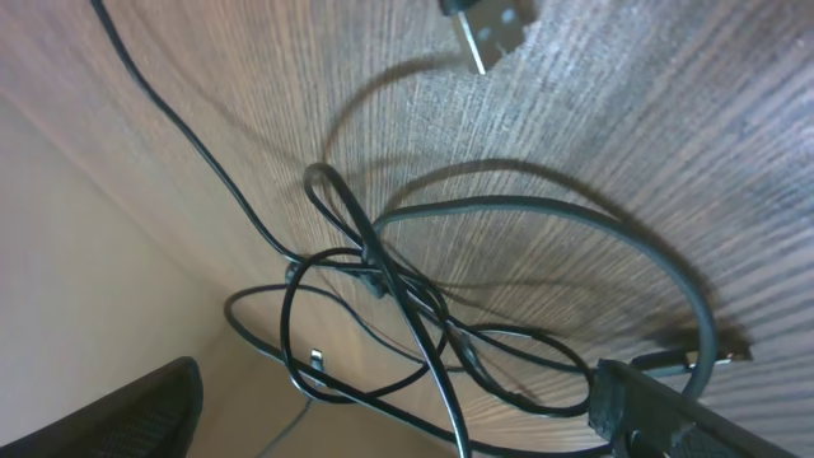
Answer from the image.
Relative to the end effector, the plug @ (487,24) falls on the right.
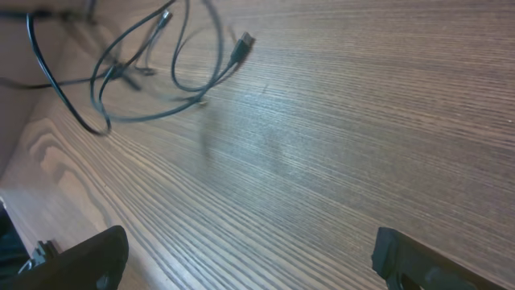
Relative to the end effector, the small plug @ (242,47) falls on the left.
